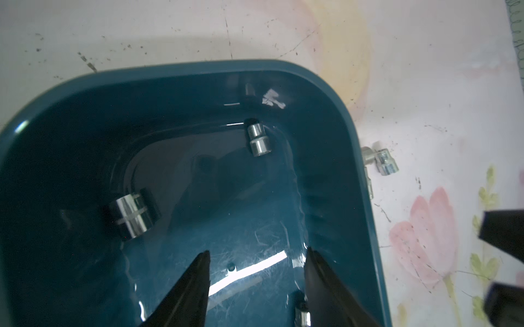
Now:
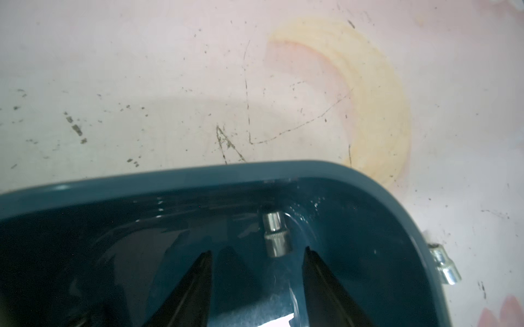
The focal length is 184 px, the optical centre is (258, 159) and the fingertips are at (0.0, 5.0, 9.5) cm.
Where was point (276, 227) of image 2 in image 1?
[258, 133]
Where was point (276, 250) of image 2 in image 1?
[259, 148]
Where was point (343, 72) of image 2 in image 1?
[311, 8]
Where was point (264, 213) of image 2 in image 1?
[248, 125]
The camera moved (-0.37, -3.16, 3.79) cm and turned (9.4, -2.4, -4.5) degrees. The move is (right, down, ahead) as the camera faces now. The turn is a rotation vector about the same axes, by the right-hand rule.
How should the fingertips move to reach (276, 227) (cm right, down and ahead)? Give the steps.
Same point in image 1: (258, 133)
Lens distortion: small, but non-square pixels can throw off triangulation
Depth by eye ≈ 11.3 cm
Right of the camera ≈ 1.1 cm
Down from the camera ≈ 3.9 cm
Offset = (right, down, depth) - fingertips = (1.1, 3.9, 11.3) - (0.0, 5.0, 9.5) = (1.1, -1.1, 1.8) cm
Between the fingers? no
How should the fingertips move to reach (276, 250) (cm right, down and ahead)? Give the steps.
Same point in image 1: (259, 148)
Lens distortion: small, but non-square pixels can throw off triangulation
Depth by eye ≈ 11.0 cm
Right of the camera ≈ 1.1 cm
Down from the camera ≈ 5.1 cm
Offset = (right, down, depth) - fingertips = (1.1, 5.1, 11.0) - (0.0, 5.0, 9.5) = (1.1, 0.1, 1.5) cm
Between the fingers? maybe
